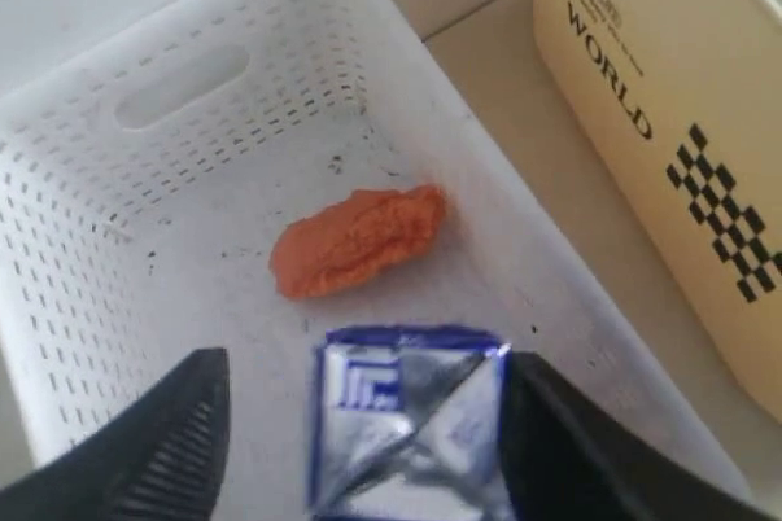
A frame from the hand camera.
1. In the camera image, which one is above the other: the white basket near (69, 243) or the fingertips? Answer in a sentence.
The white basket near (69, 243) appears above the fingertips in the camera image.
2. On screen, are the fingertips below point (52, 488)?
No.
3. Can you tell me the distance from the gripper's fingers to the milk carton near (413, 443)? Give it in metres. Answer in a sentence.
Measured at the fingertips, my distance to the milk carton near (413, 443) is 0.026 m.
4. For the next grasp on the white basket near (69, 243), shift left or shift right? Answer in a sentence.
In the photo, the white basket near (69, 243) is found to the left of the gripper.
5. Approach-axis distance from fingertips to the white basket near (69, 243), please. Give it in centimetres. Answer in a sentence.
Measured along the approach axis, the fingertips are short of the white basket near (69, 243) by 12.1 cm.
